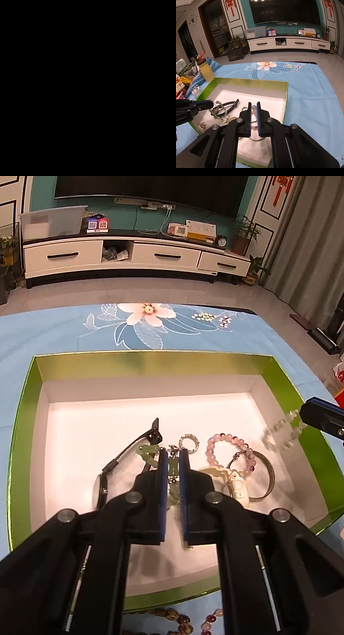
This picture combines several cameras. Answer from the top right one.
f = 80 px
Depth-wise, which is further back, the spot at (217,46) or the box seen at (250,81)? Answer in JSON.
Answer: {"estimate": "spot at (217,46)"}
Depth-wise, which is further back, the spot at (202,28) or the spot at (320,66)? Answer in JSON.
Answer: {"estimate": "spot at (202,28)"}
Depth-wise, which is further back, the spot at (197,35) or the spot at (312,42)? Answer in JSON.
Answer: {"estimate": "spot at (197,35)"}
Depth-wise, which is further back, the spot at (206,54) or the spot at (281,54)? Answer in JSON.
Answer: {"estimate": "spot at (206,54)"}
